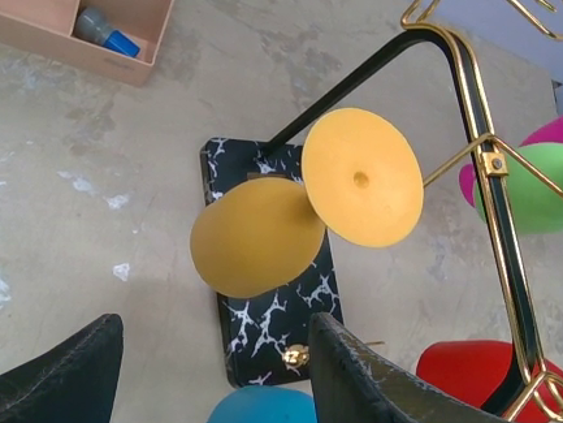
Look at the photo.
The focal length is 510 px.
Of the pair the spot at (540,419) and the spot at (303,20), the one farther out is the spot at (303,20).
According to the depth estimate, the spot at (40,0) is 48.6 centimeters from the camera.
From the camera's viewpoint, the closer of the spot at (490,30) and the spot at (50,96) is the spot at (50,96).
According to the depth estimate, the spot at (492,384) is 39.1 centimeters from the camera.
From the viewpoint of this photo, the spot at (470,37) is 91.8 centimeters away.
